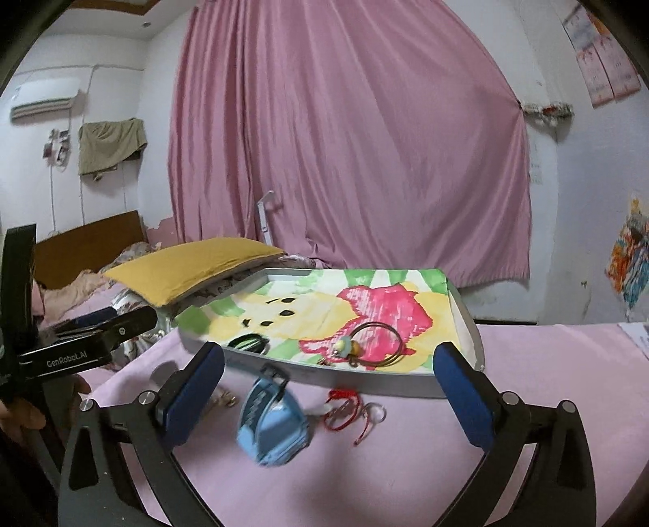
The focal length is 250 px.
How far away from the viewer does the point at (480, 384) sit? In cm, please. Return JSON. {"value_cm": 7}
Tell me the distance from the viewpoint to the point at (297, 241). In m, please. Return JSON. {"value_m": 1.50}
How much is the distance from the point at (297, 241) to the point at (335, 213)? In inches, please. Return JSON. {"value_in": 12}
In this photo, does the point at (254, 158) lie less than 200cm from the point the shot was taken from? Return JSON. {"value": true}
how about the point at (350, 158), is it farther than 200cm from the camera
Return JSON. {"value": false}
